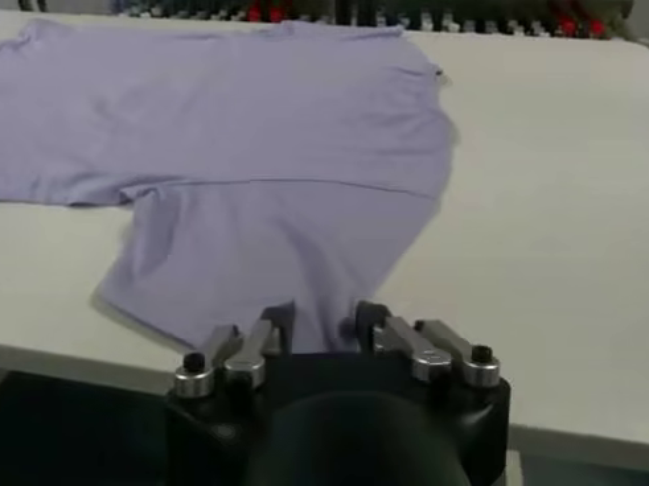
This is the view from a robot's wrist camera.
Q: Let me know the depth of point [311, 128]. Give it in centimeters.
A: 38.7
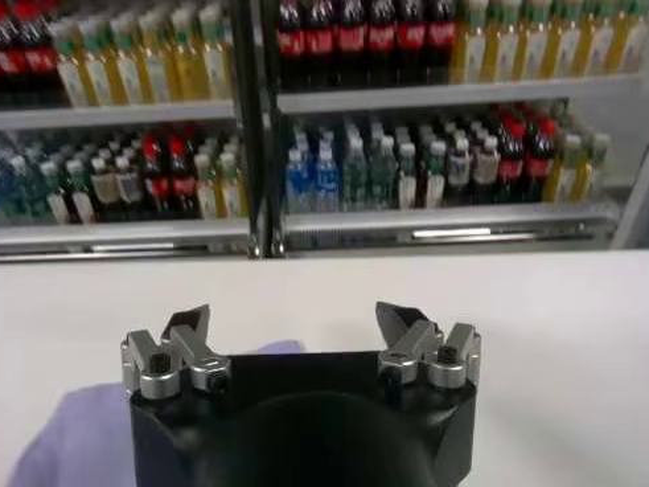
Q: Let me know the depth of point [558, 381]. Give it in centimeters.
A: 27.4
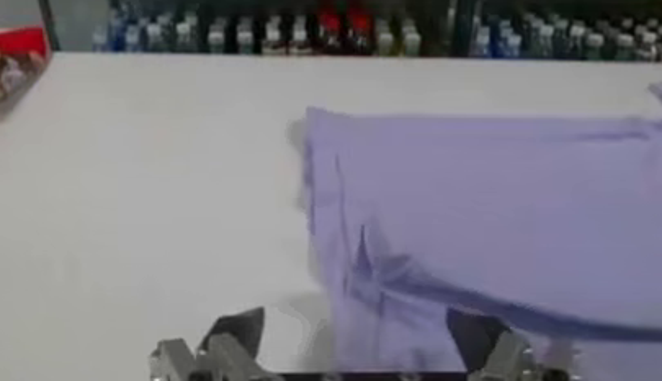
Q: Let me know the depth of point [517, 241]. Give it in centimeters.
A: 35.5
